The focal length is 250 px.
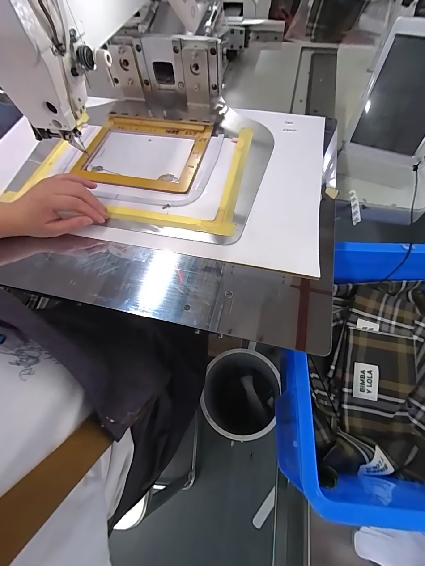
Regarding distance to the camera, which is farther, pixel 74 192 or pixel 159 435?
pixel 159 435

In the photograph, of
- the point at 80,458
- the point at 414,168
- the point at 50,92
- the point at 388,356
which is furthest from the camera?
the point at 414,168

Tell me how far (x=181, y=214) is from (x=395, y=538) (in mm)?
596

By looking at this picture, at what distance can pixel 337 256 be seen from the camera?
1.442 ft

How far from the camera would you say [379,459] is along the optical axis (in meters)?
0.398

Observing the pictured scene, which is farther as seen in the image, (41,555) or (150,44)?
(150,44)

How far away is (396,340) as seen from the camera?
46.2 cm

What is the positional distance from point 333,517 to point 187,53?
67.5cm

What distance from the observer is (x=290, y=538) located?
790 millimetres

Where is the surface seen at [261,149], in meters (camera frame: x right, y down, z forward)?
(0.088, -0.241, 0.455)

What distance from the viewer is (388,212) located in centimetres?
53.6

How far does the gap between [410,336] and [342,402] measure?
173 mm

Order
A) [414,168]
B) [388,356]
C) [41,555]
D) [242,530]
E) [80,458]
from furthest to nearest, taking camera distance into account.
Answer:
[242,530], [414,168], [388,356], [80,458], [41,555]

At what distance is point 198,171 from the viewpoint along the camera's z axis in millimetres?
428

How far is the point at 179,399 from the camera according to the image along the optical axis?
0.467 meters

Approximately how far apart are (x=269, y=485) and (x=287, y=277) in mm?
835

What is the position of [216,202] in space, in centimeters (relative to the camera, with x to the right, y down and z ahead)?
(0.7, -12.4, 38.9)

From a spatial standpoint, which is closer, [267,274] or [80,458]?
[80,458]

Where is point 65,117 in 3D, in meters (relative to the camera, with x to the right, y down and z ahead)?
(-0.202, -0.228, 0.348)

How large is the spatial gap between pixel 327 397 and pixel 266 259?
0.963 ft

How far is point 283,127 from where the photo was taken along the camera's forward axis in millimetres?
468

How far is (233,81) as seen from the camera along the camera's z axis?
1.972 feet

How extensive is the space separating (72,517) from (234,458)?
93.9 centimetres
